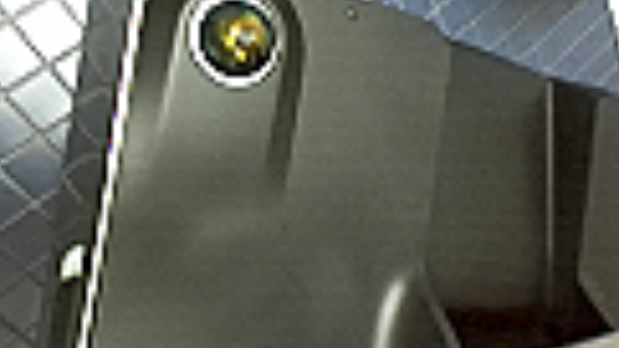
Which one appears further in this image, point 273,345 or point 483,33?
point 483,33

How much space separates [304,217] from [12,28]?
1.220ft

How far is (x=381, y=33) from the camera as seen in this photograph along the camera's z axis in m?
0.322

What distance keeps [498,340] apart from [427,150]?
184mm

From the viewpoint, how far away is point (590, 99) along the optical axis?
0.436 meters

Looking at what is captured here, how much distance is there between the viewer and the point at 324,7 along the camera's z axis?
0.986 ft

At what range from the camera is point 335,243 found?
30.1 centimetres

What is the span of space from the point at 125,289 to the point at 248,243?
7.1 centimetres

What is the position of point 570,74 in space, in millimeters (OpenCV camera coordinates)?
(463, -177, 816)

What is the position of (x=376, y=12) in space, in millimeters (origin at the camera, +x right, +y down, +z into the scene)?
(46, -111, 321)

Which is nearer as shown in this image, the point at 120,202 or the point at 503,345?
the point at 120,202

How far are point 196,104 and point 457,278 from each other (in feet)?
0.857

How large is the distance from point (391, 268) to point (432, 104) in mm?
125

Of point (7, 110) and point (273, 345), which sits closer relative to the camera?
point (273, 345)

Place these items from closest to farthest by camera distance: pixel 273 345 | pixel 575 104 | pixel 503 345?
1. pixel 273 345
2. pixel 503 345
3. pixel 575 104

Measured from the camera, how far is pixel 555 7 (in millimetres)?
777

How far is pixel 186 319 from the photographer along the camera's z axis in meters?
0.256

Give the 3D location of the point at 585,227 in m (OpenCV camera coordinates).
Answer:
(0.259, 0.050, 0.423)

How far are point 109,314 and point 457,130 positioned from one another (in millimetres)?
307

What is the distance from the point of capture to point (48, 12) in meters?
0.470

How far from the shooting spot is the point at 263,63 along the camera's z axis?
0.888 feet

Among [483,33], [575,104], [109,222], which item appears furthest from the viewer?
[483,33]

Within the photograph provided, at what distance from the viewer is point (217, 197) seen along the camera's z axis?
0.264m
